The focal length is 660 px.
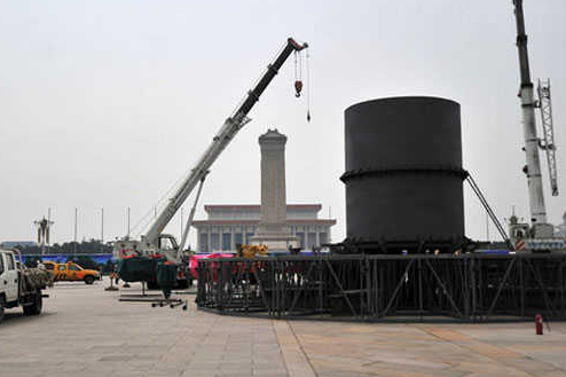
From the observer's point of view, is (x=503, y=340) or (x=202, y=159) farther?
(x=202, y=159)

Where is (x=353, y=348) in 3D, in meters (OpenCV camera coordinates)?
(1.41, 3.24, 13.52)

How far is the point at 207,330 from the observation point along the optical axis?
56.3ft

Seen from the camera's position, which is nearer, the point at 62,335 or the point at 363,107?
the point at 62,335

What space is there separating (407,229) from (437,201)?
1360mm

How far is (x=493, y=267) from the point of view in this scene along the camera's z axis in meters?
19.9

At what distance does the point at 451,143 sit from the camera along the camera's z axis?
2208 cm

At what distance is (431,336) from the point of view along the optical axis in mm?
15680

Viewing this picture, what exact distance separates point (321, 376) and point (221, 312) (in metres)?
11.8

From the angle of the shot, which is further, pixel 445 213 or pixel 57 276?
pixel 57 276

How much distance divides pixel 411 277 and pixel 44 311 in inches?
519

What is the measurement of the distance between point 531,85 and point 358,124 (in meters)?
14.4

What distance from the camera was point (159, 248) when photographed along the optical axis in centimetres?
3830

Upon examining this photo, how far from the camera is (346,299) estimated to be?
19527 mm

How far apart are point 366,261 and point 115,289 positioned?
24.2 m

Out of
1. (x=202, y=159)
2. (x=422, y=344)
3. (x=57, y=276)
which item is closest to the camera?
(x=422, y=344)

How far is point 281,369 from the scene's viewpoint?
11.1 m

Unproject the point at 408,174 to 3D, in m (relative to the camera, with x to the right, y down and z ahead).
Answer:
(3.98, -0.44, 21.27)

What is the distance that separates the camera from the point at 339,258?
19627mm

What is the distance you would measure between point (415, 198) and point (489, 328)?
505cm

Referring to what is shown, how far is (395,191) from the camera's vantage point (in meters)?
21.3

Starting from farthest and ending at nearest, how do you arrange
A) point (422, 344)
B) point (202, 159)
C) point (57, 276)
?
1. point (57, 276)
2. point (202, 159)
3. point (422, 344)

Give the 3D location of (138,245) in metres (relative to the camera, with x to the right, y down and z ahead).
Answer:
(-8.31, 3.29, 37.35)
